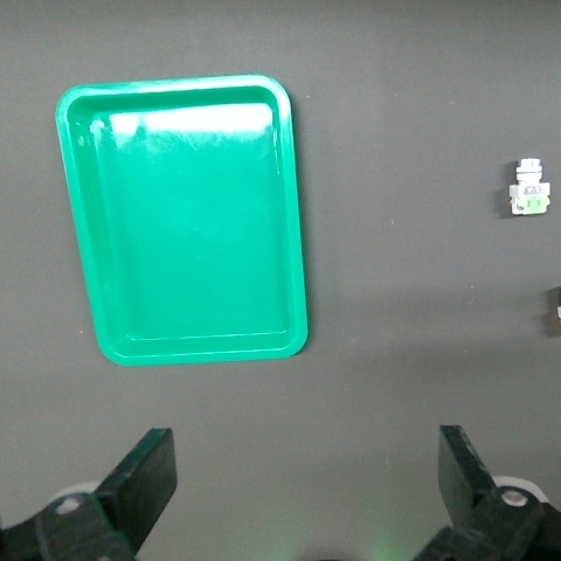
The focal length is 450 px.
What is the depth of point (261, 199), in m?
0.550
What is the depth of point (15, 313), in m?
0.587
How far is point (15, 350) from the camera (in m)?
0.599
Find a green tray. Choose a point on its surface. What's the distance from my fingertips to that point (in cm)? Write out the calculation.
Where the fingertips would meet: pixel (308, 456), depth ≈ 16.4 cm
Green tray: pixel (181, 174), depth ≈ 54.4 cm
Forward = object depth - fingertip depth = 54.4 - 16.4 = 38.0 cm
Right of the fingertips ≈ -17.6 cm
Down from the fingertips ≈ -19.6 cm
Total distance = √(forward² + right² + down²) = √(38.0² + (-17.6)² + (-19.6)²) = 46.2 cm
